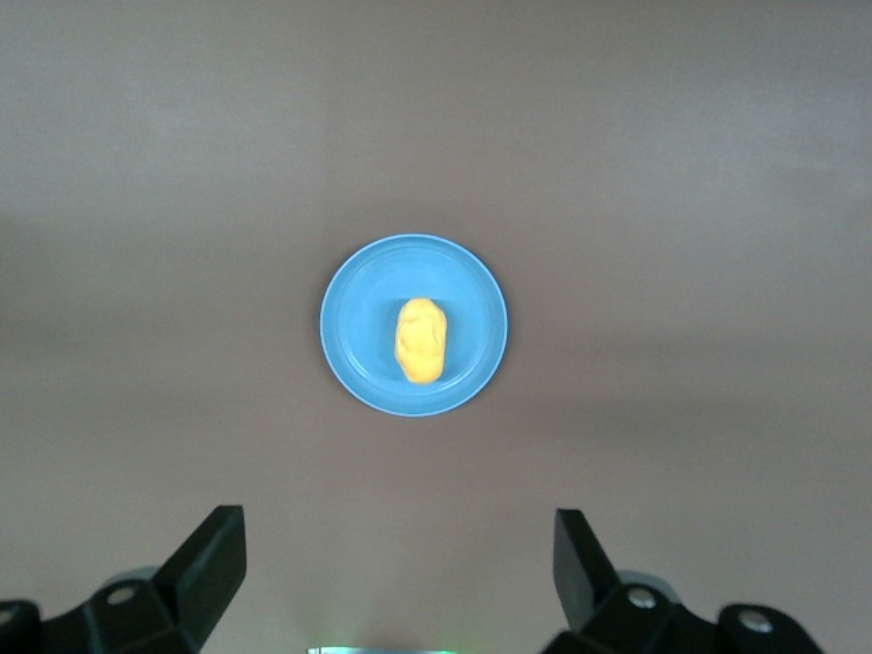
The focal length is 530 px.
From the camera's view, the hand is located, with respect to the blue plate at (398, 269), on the right.
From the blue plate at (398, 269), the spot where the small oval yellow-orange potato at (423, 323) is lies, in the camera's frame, 2.7 cm right, 5.9 cm down and 3.7 cm back.
